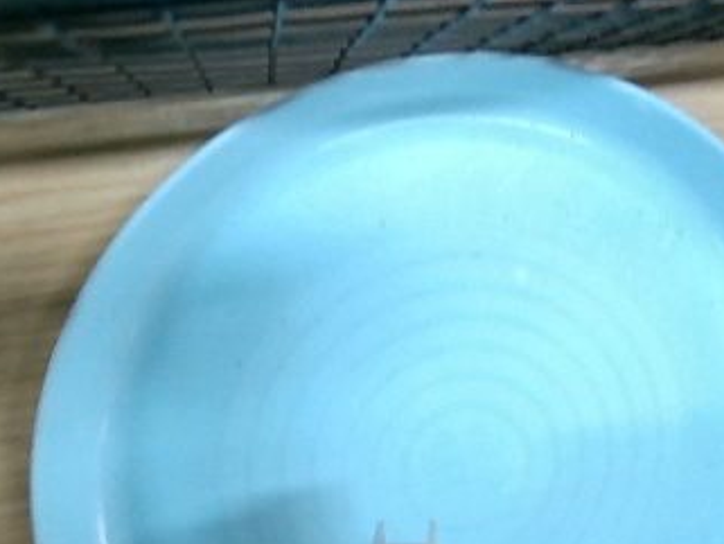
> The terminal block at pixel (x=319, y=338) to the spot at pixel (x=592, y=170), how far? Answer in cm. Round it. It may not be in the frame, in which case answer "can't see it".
can't see it
> How far do you reckon the spot at pixel (x=253, y=39) is from the spot at pixel (x=722, y=384)? Answer in cm. Round it.
Roughly 15 cm in a straight line.
